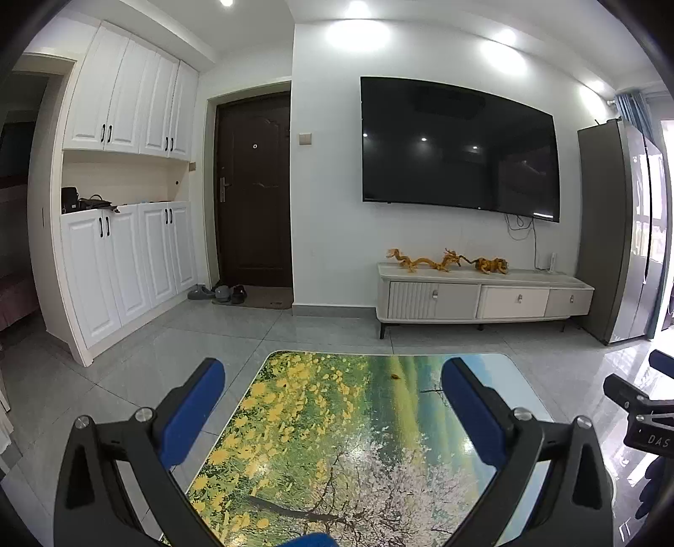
pixel (162, 156) observed depth: 1.64 m.
pixel (345, 184)/pixel (224, 160) farther from lens: Pixel (224, 160).
Distance (pixel (162, 156), pixel (391, 95)): 1.86 m.
spatial distance pixel (415, 399) to pixel (253, 491): 0.32 m.
depth to pixel (253, 491): 0.24 m.
